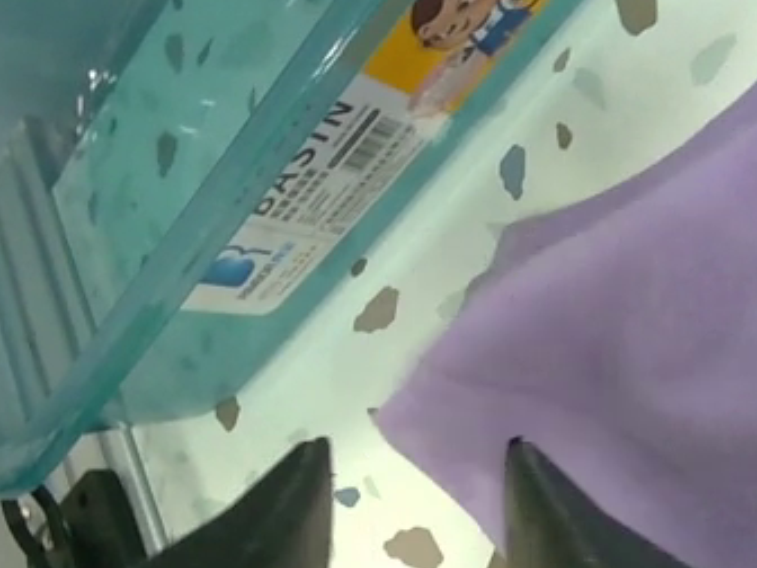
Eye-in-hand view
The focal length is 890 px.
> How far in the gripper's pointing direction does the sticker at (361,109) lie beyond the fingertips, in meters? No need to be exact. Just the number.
0.10
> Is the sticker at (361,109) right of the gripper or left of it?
left
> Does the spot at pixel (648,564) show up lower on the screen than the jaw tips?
yes
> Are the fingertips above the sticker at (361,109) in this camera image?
no
